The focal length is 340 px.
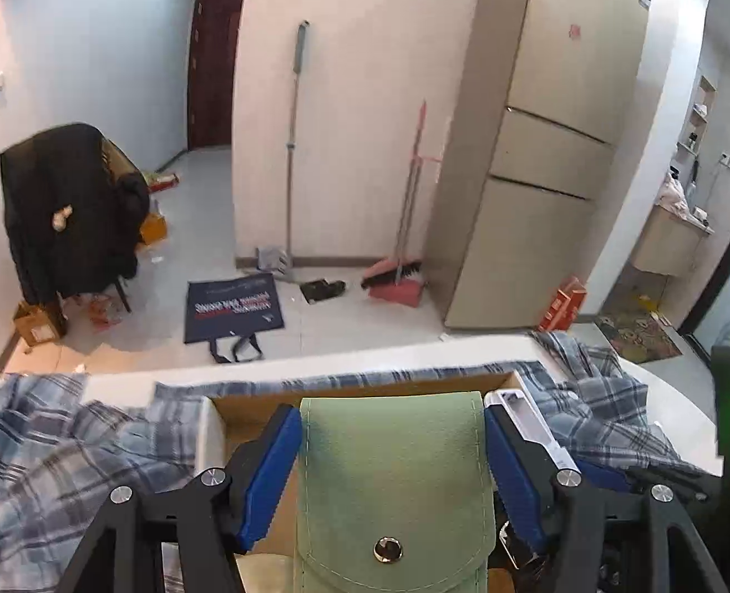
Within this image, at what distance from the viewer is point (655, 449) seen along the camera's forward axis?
7.76 inches

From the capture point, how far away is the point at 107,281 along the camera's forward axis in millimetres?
1061

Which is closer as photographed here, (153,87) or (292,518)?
(292,518)

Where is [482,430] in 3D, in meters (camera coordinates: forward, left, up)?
(0.110, -0.042, -0.048)

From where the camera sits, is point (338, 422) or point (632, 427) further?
point (632, 427)

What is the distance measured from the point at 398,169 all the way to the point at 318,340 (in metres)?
0.818

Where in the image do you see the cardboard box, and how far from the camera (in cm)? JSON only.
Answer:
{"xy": [258, 407], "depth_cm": 22.0}

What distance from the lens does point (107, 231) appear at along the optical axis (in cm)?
94.2

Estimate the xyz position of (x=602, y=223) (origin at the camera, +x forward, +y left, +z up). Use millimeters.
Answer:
(1307, -1112, 369)

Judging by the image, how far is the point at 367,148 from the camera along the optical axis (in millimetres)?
1376

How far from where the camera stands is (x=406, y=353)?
1.077 feet

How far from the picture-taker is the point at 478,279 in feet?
4.246

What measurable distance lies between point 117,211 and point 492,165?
1.301 m

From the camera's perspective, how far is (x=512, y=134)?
3.076 ft

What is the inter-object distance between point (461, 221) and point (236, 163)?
0.988 meters

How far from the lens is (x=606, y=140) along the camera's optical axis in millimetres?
926

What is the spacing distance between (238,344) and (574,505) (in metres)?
1.335

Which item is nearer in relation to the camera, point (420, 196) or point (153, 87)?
point (420, 196)
